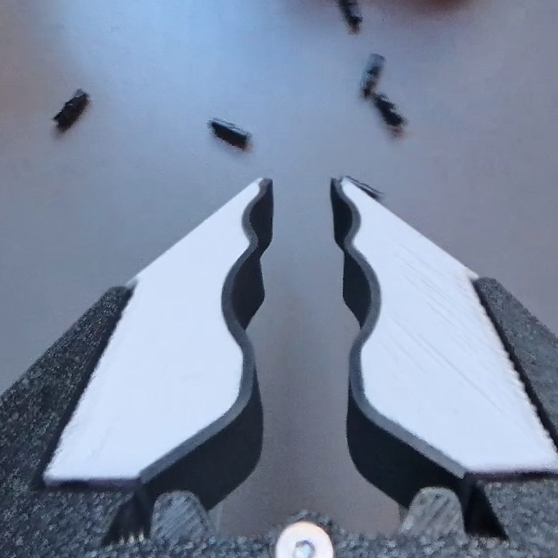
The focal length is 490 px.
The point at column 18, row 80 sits 19.9cm from the camera.
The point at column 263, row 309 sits 18.3cm from the camera.
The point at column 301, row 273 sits 18.4cm from the camera.
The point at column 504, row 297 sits 9.1cm from the camera.
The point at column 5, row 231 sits 19.1cm from the camera.
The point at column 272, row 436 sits 17.7cm from the camera.
